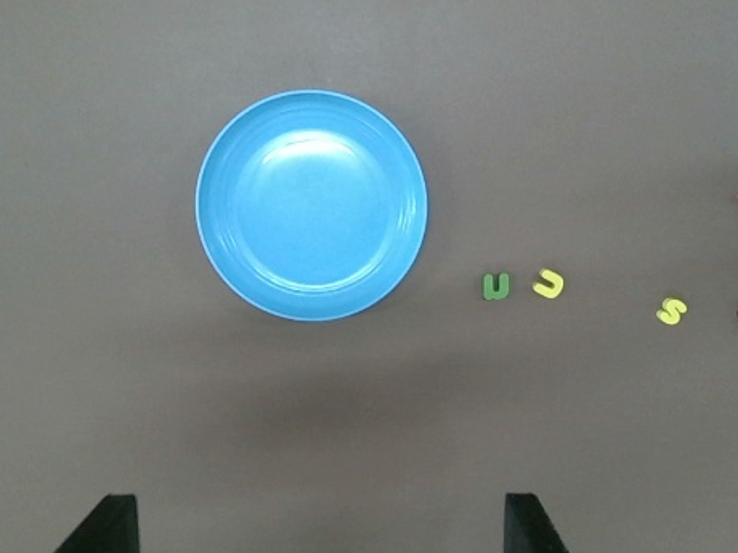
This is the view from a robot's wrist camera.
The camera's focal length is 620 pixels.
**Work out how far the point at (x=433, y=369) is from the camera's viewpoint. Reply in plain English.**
As far as I can tell, the point at (x=433, y=369) is 58.5 centimeters from the camera.

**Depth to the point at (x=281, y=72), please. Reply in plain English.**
As far as I can tell, the point at (x=281, y=72) is 53.2 centimeters from the camera.

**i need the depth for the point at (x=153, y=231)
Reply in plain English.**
From where the picture was taken, the point at (x=153, y=231) is about 55.0 centimeters away.

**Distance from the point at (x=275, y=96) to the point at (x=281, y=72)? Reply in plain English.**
In the real scene, the point at (x=281, y=72) and the point at (x=275, y=96) are separated by 3.5 centimeters, point to point.

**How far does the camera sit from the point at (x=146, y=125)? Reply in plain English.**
In camera coordinates, the point at (x=146, y=125) has a depth of 53.4 centimeters.

